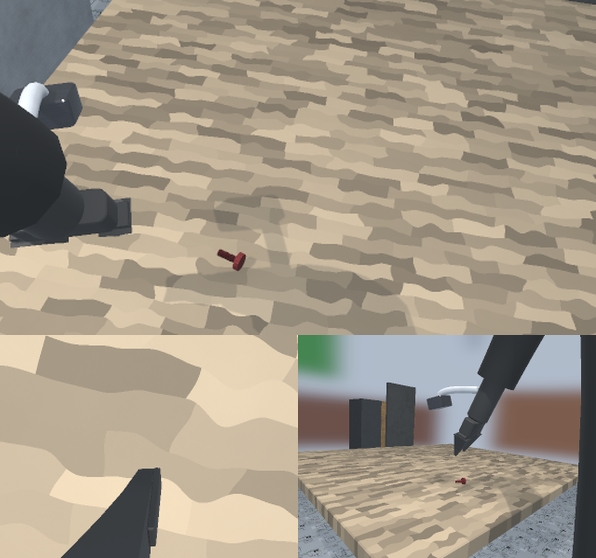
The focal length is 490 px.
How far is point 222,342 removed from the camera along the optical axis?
0.198 m

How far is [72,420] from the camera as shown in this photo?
0.685 ft

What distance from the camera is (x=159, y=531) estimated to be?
22.6cm

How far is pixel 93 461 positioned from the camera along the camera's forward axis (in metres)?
0.215

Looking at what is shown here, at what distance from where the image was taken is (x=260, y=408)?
0.682 ft

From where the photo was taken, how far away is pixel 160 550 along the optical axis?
9.04 inches
